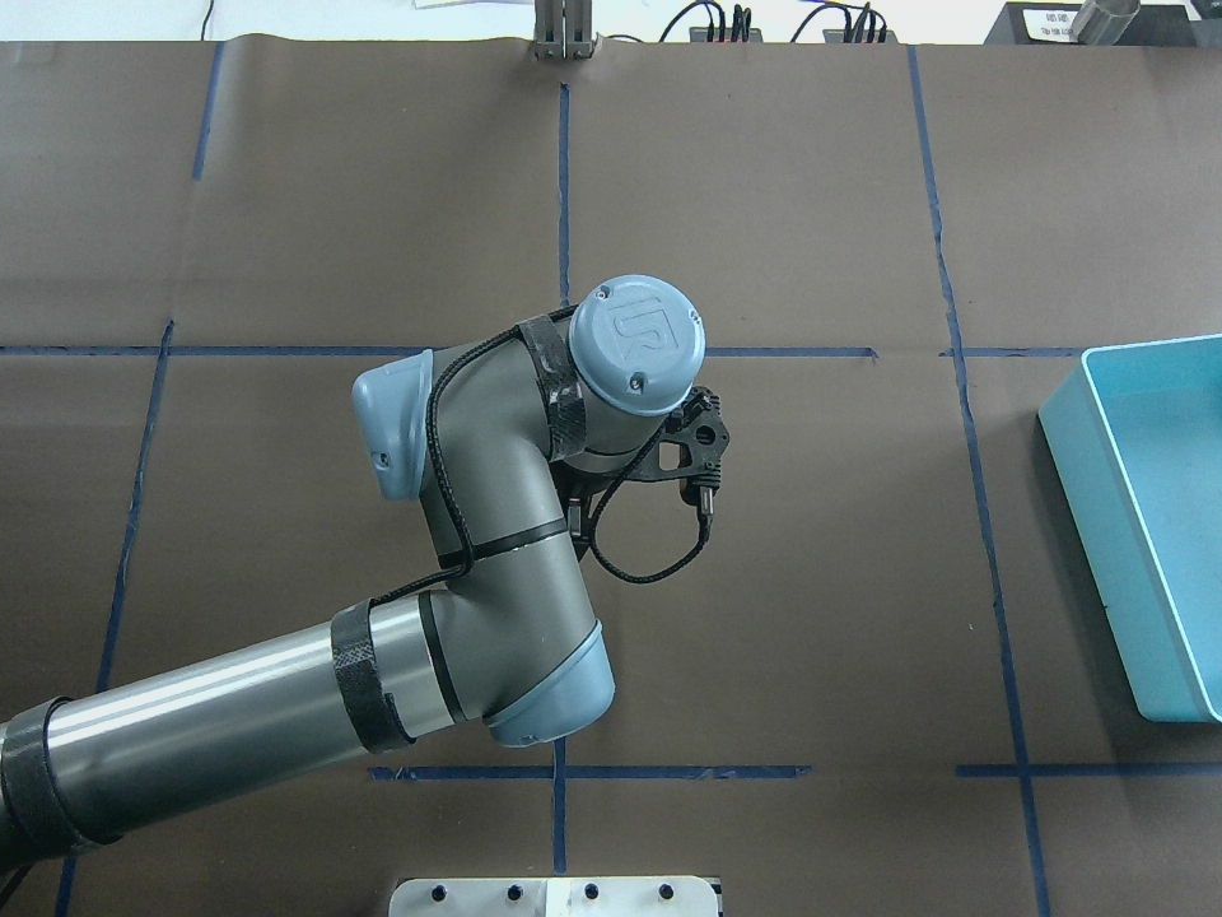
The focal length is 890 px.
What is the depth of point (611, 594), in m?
0.81
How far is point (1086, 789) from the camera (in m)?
0.76
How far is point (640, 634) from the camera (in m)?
0.80
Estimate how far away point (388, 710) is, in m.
0.46
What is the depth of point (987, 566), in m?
0.82
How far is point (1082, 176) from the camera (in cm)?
97.9
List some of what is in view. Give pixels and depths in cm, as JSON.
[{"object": "silver metal cylinder weight", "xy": [1100, 22], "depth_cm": 107.9}, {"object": "aluminium frame post", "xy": [561, 28], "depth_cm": 98.8}, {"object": "white pedestal column base", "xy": [630, 895], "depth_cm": 71.0}, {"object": "black power strip", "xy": [867, 29], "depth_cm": 112.8}]
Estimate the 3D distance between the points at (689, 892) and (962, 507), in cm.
42.9
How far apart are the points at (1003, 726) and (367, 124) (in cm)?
88.5
